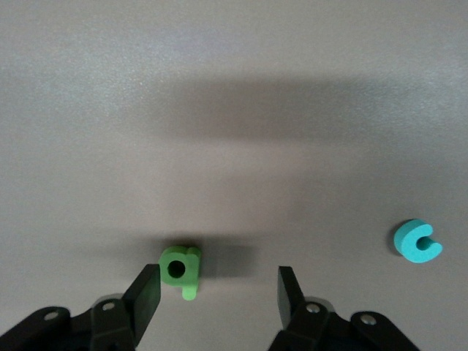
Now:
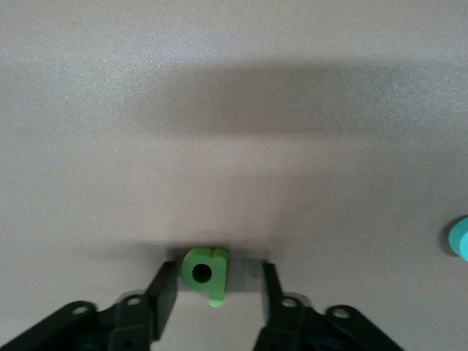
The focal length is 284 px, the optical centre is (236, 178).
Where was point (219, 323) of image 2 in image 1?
[192, 316]
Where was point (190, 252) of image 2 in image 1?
[167, 250]
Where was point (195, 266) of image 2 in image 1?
[170, 262]
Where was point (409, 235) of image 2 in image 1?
[360, 236]
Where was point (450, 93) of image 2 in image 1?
[391, 115]
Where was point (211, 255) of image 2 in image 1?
[185, 253]
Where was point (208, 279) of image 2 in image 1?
[182, 275]
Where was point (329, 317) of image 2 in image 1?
on the gripper
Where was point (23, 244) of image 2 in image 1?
[10, 241]
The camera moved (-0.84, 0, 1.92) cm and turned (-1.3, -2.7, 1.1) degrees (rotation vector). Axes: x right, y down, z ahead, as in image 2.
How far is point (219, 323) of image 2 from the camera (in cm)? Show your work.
In image 1: (192, 316)
Lens distortion: small
Corrected for the turn = (192, 316) rotated by (1.3, 2.7, -1.1) degrees = (209, 308)
Disparity in y = 308 - 323 = -15 px
Pixels from centre = 308 - 178 = 130 px
Depth = (focal length · move down - pixels from centre · move ahead) / disparity = (284 · 0 - 130 · 1.92) / (-15) = (0 - 249.6) / (-15) = -249.6 / (-15) = 16.6 cm
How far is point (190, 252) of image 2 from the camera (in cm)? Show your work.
In image 1: (167, 250)
Lens distortion: small
Corrected for the turn = (167, 250) rotated by (1.3, 2.7, -1.1) degrees = (183, 244)
Disparity in y = 244 - 252 = -8 px, too small to triangulate
Depth ≈ 15.1 cm
